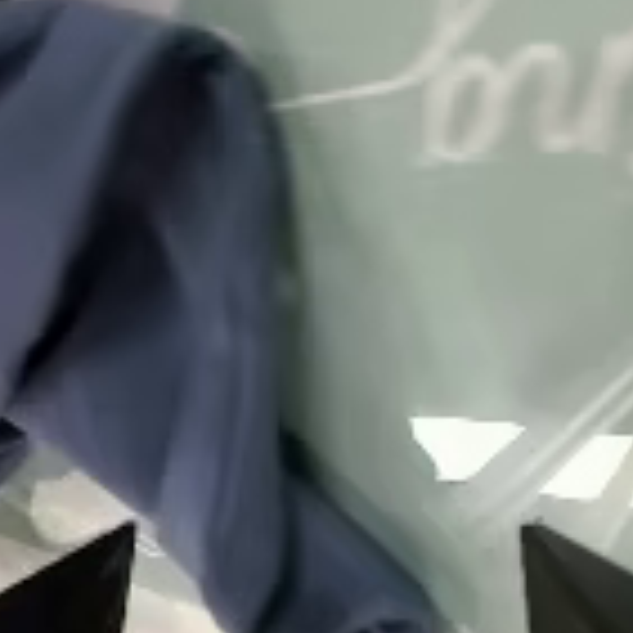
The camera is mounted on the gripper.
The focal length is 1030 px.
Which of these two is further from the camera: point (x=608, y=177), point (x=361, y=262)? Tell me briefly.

Point (x=361, y=262) is the more distant one.

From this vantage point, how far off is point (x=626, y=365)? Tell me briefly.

About 6.6 in from the camera.

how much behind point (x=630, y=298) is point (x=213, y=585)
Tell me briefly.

That's about 2.3 in.

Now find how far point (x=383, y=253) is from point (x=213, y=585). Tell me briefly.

I get 3.3 in.

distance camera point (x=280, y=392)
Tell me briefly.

Around 9.3 in.

